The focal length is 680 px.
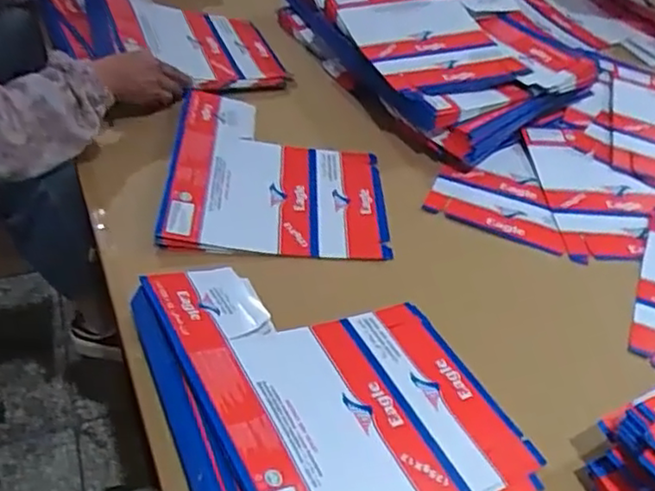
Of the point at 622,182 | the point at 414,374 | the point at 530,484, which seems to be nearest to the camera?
the point at 530,484

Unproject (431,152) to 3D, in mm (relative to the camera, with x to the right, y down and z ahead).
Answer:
(165, -147, 1077)

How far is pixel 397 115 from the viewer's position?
3.600 feet

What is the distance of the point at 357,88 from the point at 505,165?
29.8 cm

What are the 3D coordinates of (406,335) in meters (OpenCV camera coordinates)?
(0.091, 0.103, 0.779)

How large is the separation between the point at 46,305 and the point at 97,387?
271 millimetres

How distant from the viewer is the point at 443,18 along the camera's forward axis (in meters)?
1.270

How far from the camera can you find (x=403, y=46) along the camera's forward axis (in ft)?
3.833

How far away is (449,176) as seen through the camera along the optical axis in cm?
103.8

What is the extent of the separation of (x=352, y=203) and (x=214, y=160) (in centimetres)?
21.4

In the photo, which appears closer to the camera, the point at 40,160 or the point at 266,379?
the point at 266,379

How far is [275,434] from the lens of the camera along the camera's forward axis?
61.8cm

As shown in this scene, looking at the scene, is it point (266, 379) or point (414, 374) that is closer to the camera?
point (266, 379)

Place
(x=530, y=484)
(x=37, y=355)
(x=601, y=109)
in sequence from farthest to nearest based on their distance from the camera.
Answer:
(x=37, y=355), (x=601, y=109), (x=530, y=484)

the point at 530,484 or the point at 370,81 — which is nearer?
the point at 530,484

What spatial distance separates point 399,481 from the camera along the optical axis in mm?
616

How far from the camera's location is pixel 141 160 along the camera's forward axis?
972 millimetres

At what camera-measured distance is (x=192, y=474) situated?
608 millimetres

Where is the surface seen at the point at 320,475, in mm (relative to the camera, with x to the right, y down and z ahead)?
(-6, 200, 586)

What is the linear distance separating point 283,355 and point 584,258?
0.474 m

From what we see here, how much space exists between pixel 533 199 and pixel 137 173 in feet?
1.894

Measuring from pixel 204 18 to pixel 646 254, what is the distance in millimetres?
918

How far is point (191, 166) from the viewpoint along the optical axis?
964mm
